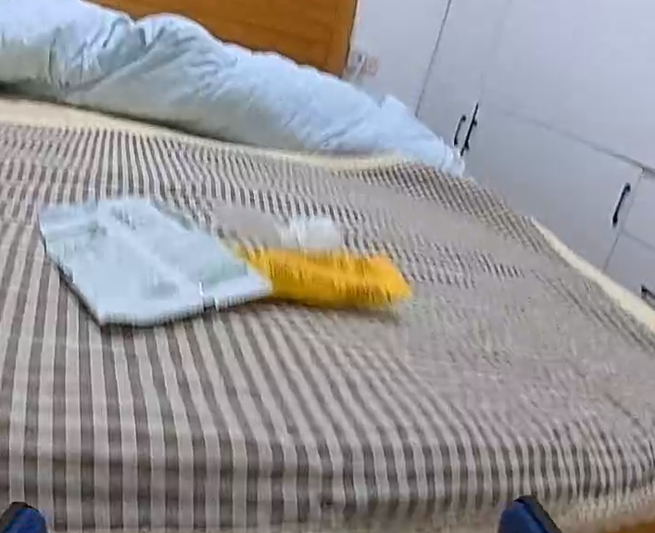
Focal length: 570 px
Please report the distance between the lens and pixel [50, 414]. Maybe 22.9 cm.
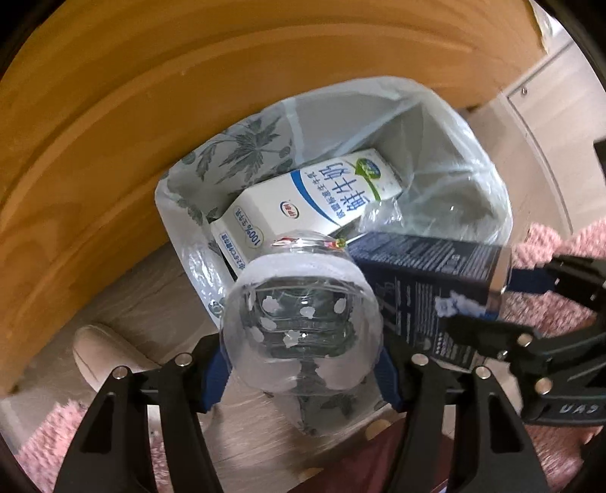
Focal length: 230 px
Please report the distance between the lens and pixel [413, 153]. Maybe 22.6 cm.
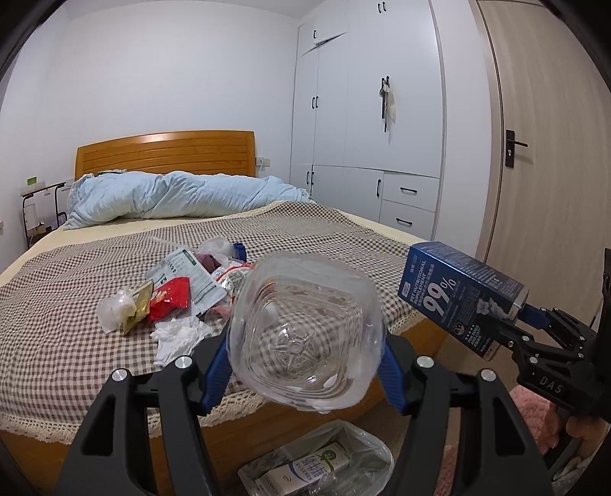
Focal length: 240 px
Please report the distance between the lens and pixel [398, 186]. Maybe 135.2 cm.
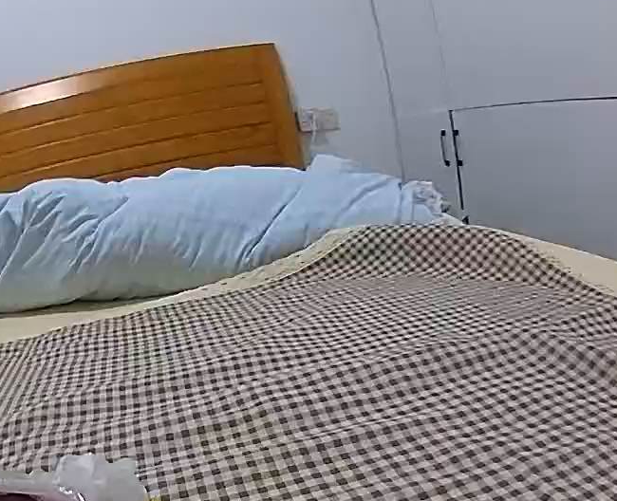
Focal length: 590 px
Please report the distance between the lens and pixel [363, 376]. Maybe 49.2 cm.
